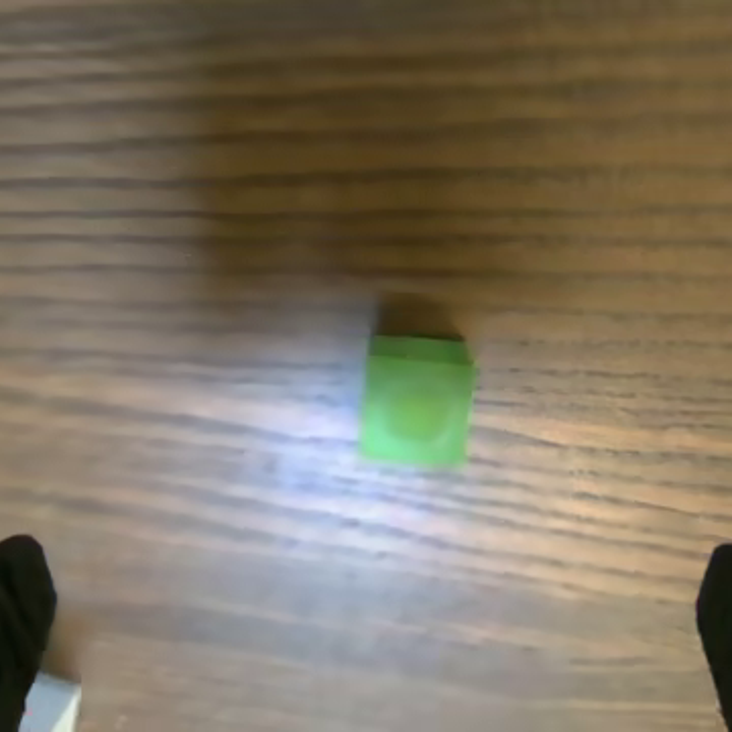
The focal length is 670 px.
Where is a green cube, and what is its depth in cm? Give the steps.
Location: (421, 373)
Edges: (411, 462), (424, 339)
Size in pixels = sqrt((424 - 411)**2 + (462 - 339)**2) = 124 px
Physical size ~ 3.1 cm
Depth = focal length * physical size / size in pixels = 670 * 3.1 / 124 = 16.8 cm
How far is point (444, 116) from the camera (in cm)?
17.4
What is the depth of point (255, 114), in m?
0.176
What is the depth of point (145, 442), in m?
0.194
